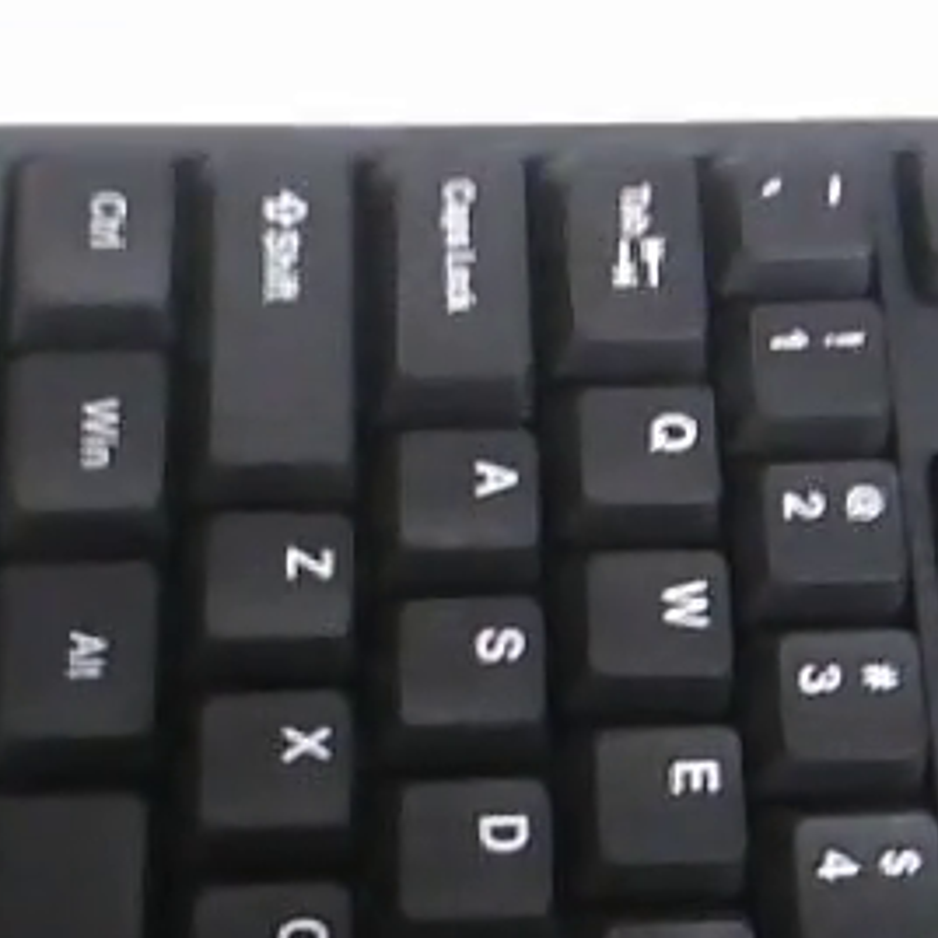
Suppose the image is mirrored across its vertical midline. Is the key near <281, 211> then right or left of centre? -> right
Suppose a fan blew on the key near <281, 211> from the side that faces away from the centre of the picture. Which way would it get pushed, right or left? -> right
